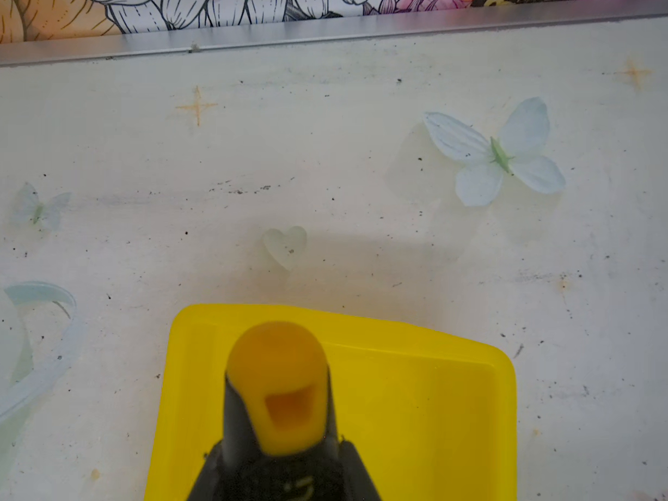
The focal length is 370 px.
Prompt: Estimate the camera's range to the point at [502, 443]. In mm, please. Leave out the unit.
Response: 190

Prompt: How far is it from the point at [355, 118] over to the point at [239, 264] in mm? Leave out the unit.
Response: 150

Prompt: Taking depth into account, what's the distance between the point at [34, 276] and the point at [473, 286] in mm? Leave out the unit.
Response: 330

